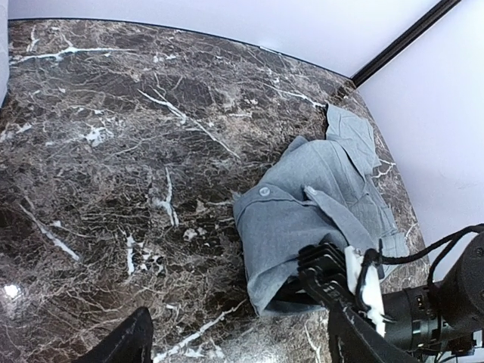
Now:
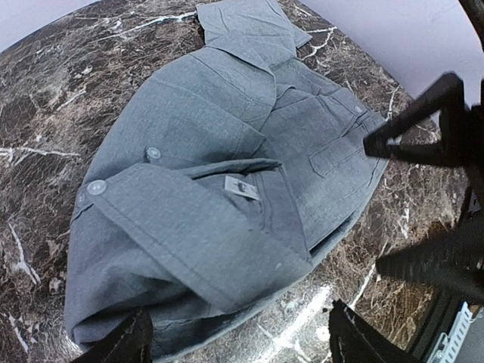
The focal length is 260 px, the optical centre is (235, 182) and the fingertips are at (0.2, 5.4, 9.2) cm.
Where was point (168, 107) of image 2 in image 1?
[318, 168]
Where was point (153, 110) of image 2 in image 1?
[311, 165]
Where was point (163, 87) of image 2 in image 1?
[316, 154]
